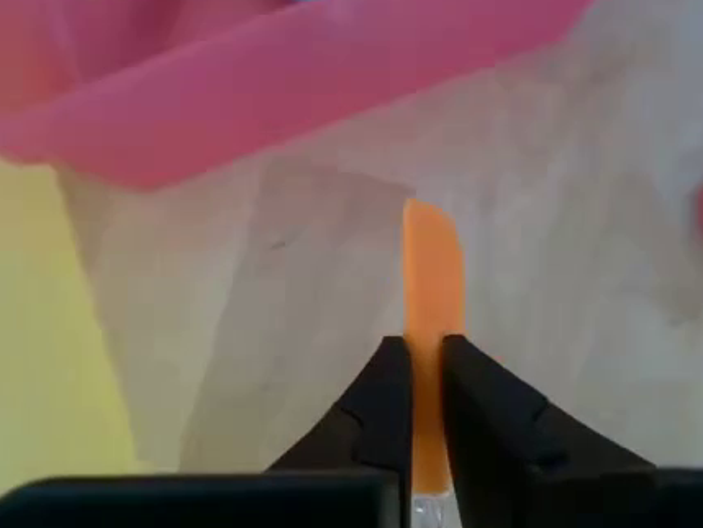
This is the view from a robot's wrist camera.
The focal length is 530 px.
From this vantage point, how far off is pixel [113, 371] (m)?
About 0.162 metres.
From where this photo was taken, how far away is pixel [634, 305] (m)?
About 0.151 metres.
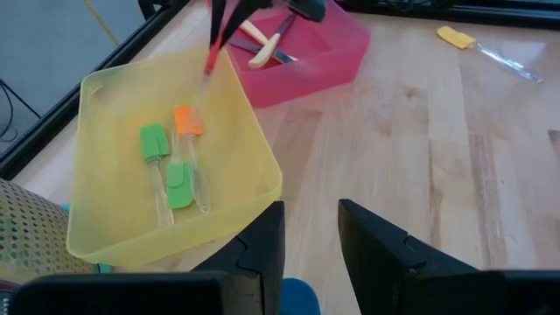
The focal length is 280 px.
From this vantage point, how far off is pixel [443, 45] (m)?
About 0.487 metres.
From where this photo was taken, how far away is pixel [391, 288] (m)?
About 0.064 metres.
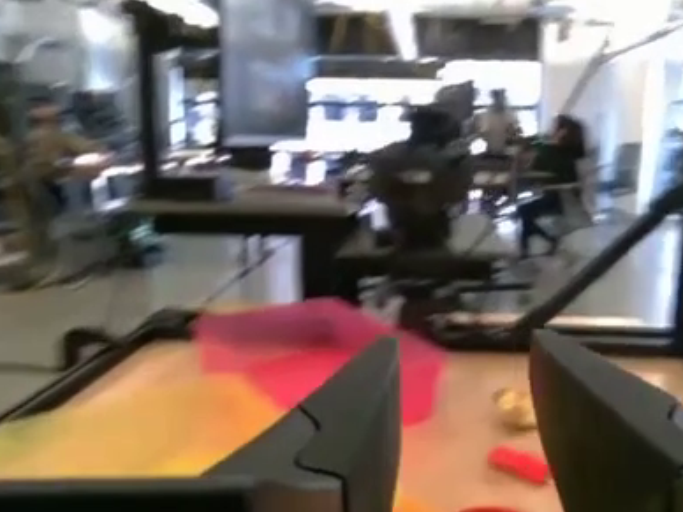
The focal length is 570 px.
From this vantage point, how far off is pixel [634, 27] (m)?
About 3.983 metres.
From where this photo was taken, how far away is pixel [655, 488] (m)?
About 0.059 metres.
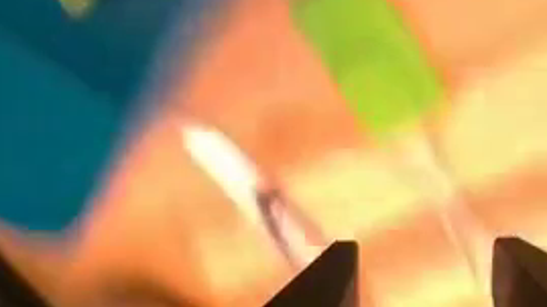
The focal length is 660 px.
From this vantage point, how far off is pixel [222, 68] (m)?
About 0.243 metres.
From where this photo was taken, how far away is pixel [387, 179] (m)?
About 0.242 metres.
